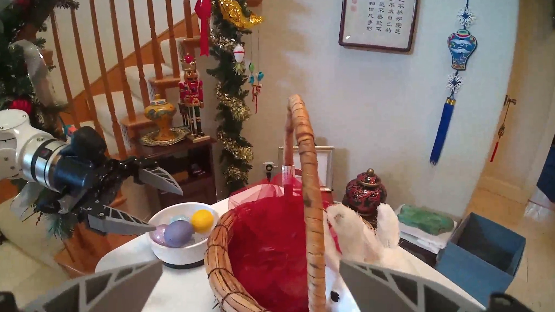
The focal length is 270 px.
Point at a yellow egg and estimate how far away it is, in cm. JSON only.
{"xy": [201, 220], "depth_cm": 46.1}
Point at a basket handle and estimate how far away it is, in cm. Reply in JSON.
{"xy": [298, 124], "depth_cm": 22.3}
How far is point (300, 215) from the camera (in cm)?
38.5
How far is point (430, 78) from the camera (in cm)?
115.3
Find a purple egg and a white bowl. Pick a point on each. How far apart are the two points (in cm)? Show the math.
Purple egg: at (179, 233), depth ≈ 41.4 cm
White bowl: at (177, 257), depth ≈ 42.9 cm
Difference in the image plane ≈ 4.3 cm
Depth difference = 42.9 - 41.4 = 1.5 cm
Straight-line distance = sqrt(difference in the image plane^2 + depth difference^2) = sqrt(4.3^2 + 1.5^2) = 4.6 cm
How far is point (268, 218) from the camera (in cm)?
38.0
